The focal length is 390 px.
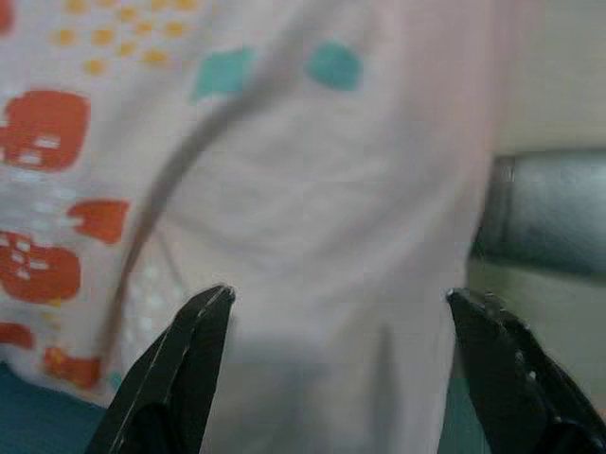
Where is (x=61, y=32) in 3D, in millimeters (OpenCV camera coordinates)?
(-100, -79, 156)

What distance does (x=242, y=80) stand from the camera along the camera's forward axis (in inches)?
5.64

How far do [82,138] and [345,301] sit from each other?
4.73 inches

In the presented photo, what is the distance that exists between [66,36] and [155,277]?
4.11 inches

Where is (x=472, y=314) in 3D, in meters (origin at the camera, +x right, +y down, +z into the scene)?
(0.043, 0.023, 0.099)

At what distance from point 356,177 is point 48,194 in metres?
0.12

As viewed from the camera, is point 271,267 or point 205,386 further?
point 271,267

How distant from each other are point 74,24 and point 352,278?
0.499ft

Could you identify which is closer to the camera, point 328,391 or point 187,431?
point 187,431

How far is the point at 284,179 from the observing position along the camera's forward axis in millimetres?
149

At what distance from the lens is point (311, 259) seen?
5.78 inches

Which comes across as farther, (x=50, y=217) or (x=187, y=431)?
(x=50, y=217)

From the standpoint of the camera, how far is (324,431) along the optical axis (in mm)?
157

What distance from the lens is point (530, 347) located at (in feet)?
0.27

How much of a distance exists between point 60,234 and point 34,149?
35 millimetres

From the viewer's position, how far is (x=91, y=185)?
0.15m

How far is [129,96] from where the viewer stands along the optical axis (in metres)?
0.15

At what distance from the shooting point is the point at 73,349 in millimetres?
162

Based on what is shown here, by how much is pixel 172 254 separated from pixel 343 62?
0.327 ft

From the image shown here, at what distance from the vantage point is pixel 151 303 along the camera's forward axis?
0.492 ft

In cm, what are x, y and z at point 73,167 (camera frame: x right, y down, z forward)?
(-9.1, -2.3, 15.0)
